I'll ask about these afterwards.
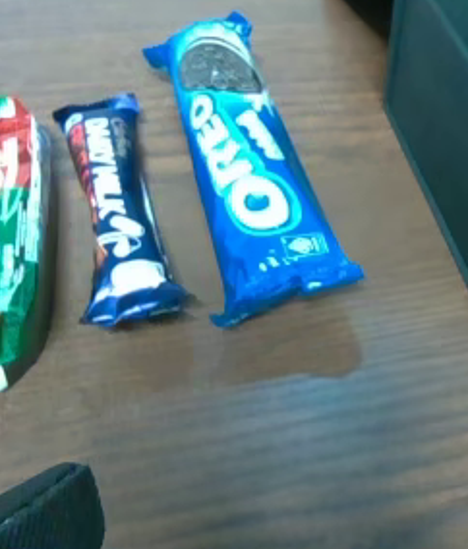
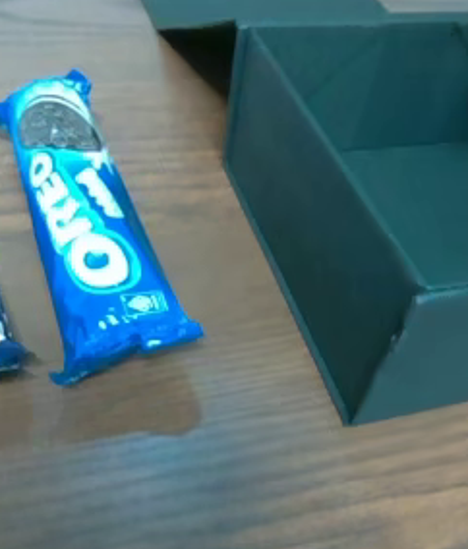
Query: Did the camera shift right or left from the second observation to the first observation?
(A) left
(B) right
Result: A
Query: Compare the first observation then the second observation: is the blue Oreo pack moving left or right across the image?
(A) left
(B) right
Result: A
